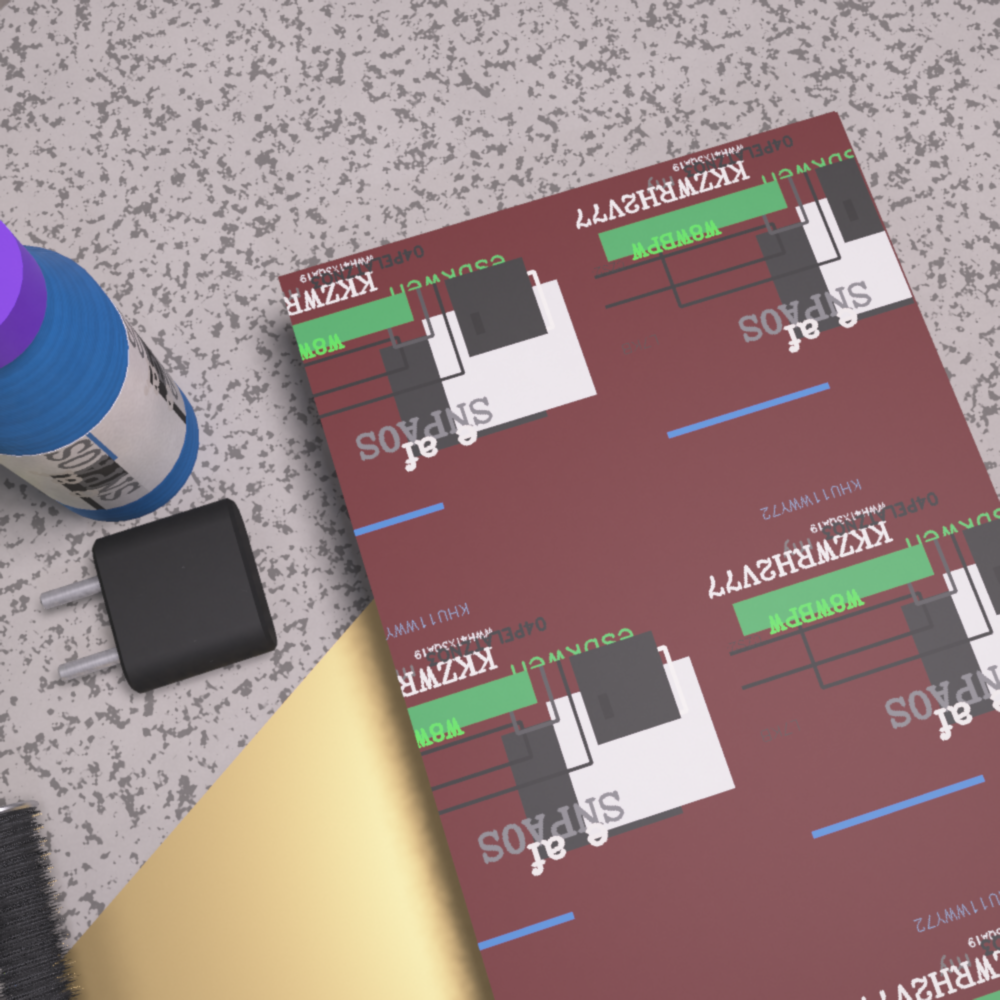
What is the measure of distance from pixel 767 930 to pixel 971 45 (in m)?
0.252

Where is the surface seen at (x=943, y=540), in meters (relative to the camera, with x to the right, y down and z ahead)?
(0.104, 0.009, 0.310)

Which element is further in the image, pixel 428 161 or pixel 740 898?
pixel 428 161

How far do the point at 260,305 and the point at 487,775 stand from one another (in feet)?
0.475

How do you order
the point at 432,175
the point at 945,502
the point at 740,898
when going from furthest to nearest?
the point at 432,175, the point at 945,502, the point at 740,898

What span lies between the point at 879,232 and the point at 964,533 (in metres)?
0.078

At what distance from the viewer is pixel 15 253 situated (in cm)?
24.3

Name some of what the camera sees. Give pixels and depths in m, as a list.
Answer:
- charger (175, 598): 0.326 m

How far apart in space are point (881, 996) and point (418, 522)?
0.147 m

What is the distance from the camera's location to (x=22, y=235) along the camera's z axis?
365 mm

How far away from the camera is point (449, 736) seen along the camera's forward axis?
301mm

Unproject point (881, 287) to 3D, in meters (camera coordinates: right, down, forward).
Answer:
(0.094, -0.052, 0.325)

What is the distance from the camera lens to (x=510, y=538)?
0.311 meters

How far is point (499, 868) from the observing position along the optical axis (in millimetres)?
294

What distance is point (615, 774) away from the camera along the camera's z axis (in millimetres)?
298

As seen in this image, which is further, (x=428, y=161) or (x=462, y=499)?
(x=428, y=161)

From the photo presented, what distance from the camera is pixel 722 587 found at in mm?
308

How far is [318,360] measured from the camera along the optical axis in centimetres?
32.1
